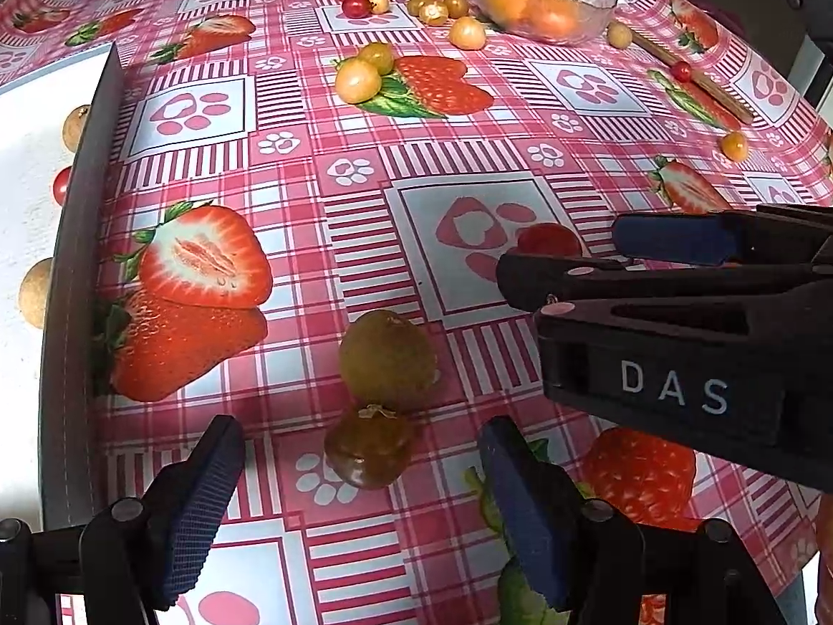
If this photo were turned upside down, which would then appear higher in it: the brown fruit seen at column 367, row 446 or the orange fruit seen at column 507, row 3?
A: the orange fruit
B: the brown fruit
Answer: B
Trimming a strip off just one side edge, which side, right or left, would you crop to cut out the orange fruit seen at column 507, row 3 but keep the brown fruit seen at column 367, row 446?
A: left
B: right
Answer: B
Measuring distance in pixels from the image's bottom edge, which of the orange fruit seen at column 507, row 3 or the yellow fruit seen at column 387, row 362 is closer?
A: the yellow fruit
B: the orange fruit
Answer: A
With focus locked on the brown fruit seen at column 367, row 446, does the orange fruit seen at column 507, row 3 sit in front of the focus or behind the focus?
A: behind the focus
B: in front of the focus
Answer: A
